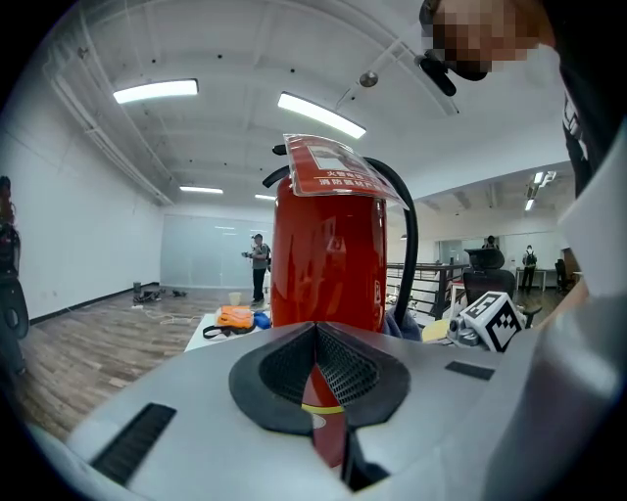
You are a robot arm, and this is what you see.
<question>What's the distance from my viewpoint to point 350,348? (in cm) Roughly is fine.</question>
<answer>7 cm from the camera.</answer>
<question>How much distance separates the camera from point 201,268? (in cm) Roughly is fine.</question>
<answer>It's roughly 400 cm from the lens.</answer>
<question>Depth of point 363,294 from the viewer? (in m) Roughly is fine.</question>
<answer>Depth: 0.13 m.</answer>
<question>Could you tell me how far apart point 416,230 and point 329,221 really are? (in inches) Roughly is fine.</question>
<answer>Around 4 in.</answer>
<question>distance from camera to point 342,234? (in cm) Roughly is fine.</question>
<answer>Roughly 13 cm from the viewpoint.</answer>
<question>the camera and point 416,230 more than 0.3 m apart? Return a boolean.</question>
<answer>false</answer>
